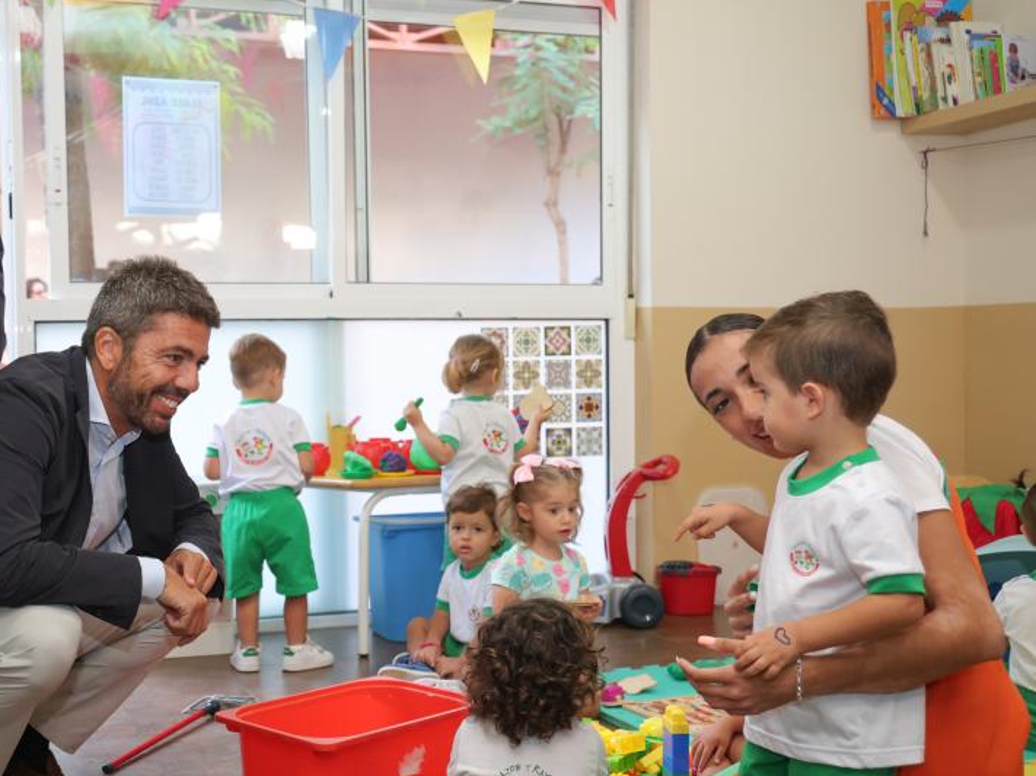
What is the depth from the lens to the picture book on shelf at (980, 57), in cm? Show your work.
Edge pixels: (972, 21), (979, 101)
True size parallel to the image plane ~ 31.8 cm
Size in pixels = sqrt((979 - 972)**2 + (101 - 21)**2) = 80 px
Focal length ~ 1300 px
Depth = focal length * true size / size in pixels = 1300 * 31.8 / 80 = 516.8 cm
